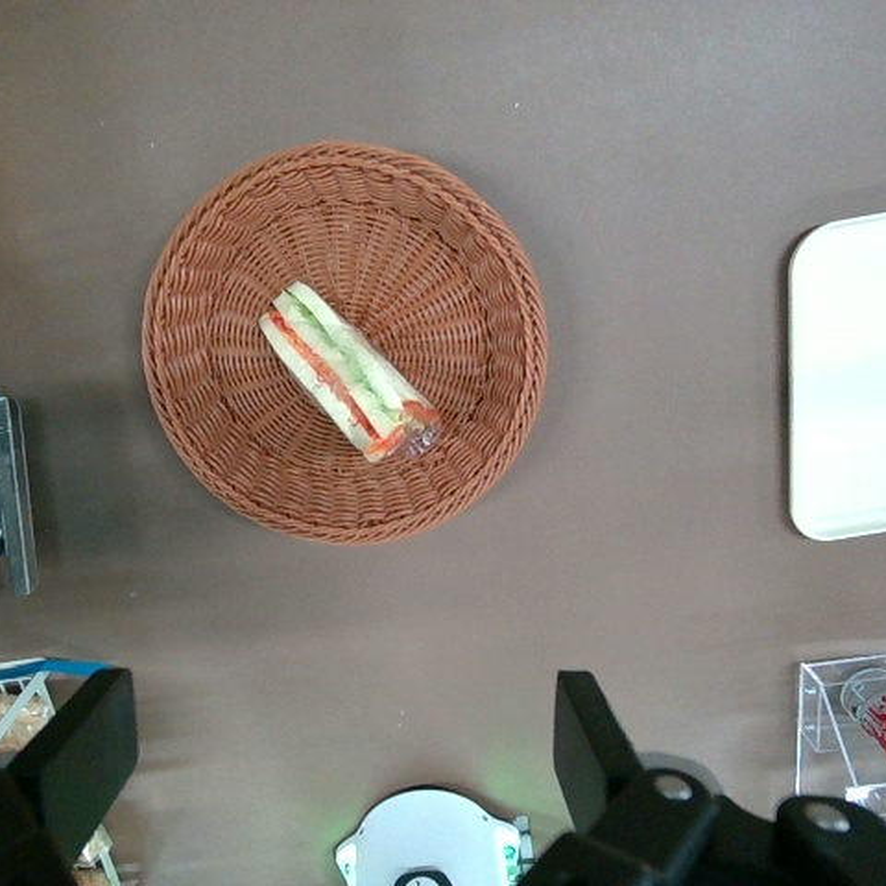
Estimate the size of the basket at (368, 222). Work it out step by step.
True size ~ 29.0 cm
Opposite edges: (143, 343), (545, 343)
Apparent size = 545 - 143 = 402 px
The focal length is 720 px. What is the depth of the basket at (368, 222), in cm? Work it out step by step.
Distance = focal length * true size / apparent size = 720 * 29.0 / 402 = 51.9 cm
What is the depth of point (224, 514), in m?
0.62
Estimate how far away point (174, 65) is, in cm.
50.8
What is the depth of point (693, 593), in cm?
64.2
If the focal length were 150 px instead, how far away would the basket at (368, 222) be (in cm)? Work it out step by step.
Distance = focal length * true size / apparent size = 150 * 29.0 / 402 = 10.8 cm
